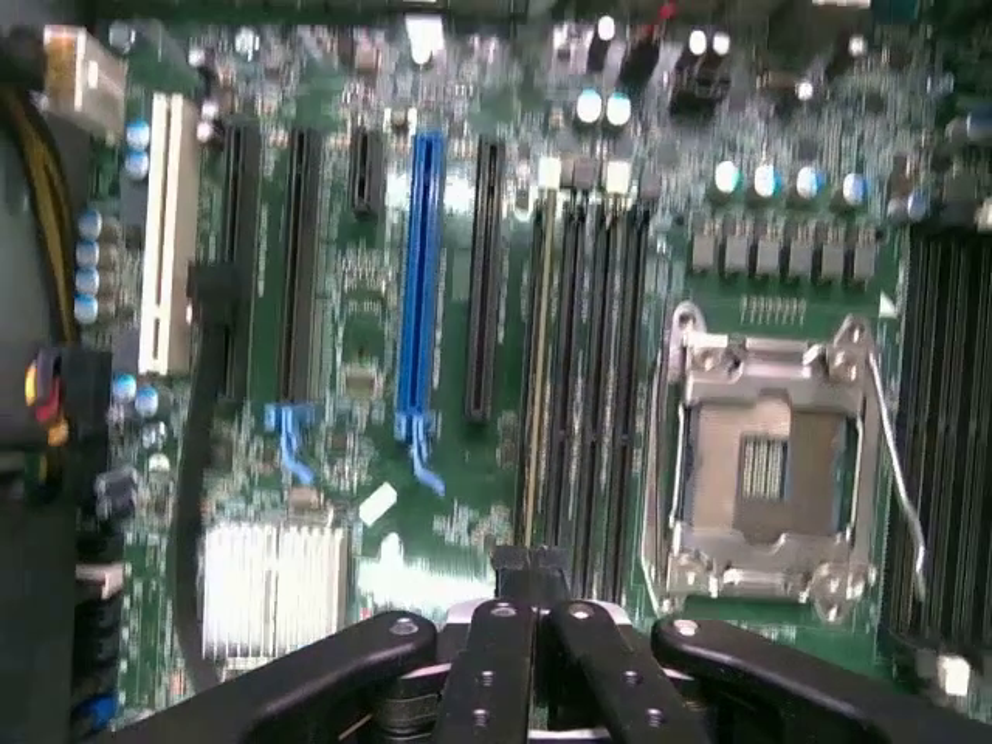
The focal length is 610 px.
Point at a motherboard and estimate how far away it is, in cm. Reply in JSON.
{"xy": [566, 275], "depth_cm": 20.1}
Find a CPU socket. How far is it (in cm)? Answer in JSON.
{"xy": [769, 515], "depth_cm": 20.2}
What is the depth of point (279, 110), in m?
0.204
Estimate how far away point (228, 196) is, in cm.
19.9
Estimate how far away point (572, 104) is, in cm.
20.3
